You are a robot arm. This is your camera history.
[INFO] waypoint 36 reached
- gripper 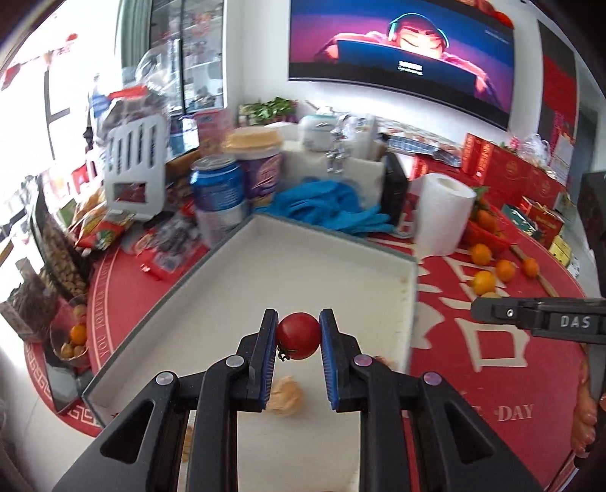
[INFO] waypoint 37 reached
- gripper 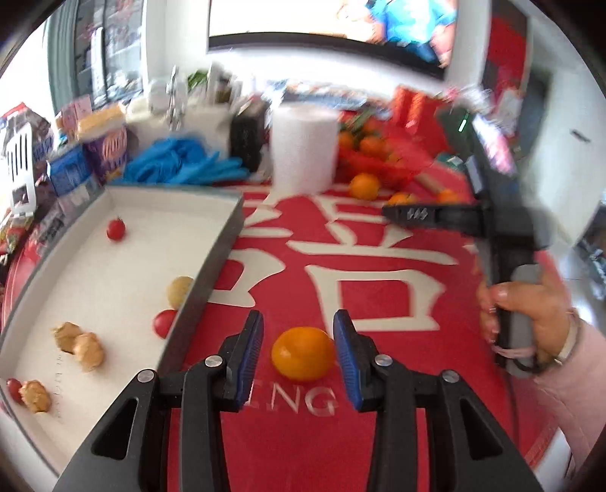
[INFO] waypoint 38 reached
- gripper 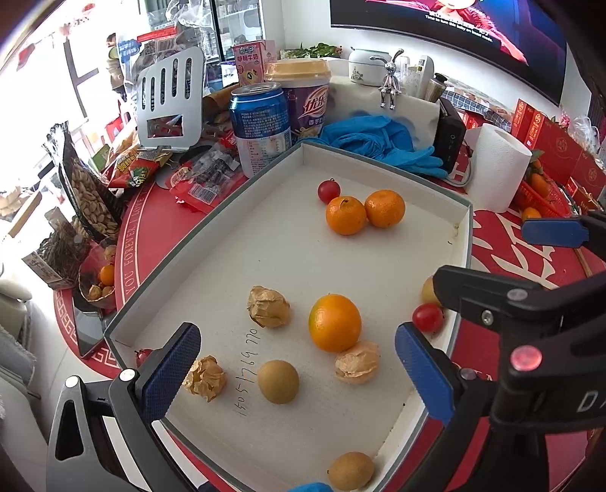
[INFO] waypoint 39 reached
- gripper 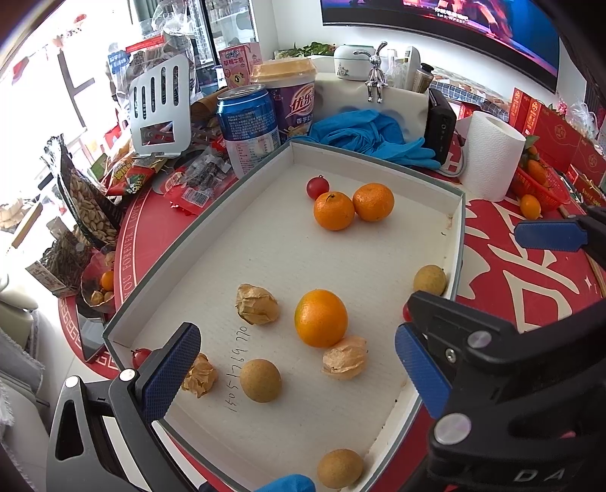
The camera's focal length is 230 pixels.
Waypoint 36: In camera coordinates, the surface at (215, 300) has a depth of 22 centimetres.
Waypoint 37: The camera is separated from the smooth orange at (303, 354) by 12 centimetres.
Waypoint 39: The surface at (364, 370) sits 14 centimetres from the camera.
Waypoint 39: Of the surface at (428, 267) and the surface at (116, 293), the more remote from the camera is the surface at (116, 293).
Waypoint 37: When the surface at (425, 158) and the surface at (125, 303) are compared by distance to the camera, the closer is the surface at (125, 303).
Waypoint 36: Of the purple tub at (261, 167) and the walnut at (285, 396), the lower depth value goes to the walnut.
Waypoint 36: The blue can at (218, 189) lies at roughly 23 centimetres from the camera.
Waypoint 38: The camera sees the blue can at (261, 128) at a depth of 21 centimetres.
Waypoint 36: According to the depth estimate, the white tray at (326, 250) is 28 centimetres from the camera.
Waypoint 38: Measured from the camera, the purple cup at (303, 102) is 22 centimetres away.
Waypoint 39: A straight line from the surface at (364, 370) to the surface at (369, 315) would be 4 centimetres long.
